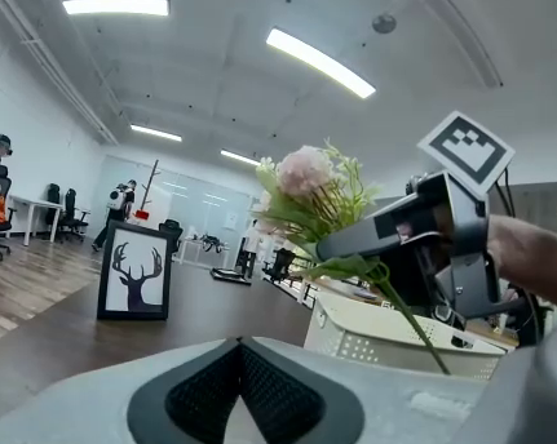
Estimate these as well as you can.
> Which has more distance from the camera: the flowers @ x=308, y=181 or the surface at x=291, y=67?
The surface at x=291, y=67
> What is the depth value of the surface at x=194, y=223?
Roughly 4.67 m
> From the camera, how far is the surface at x=207, y=88?
Roughly 3.37 m
> How far away does the surface at x=398, y=297 sit from the point where this was shot?
Roughly 0.17 m
> Determine whether the surface at x=306, y=138 or the surface at x=191, y=76 is closer to the camera.
The surface at x=191, y=76
> How far is the surface at x=159, y=177 from me, looking through this camera?
Roughly 4.43 m
> Judging from the image, how far is the flowers @ x=308, y=181 from the surface at x=306, y=138?
Roughly 4.76 m
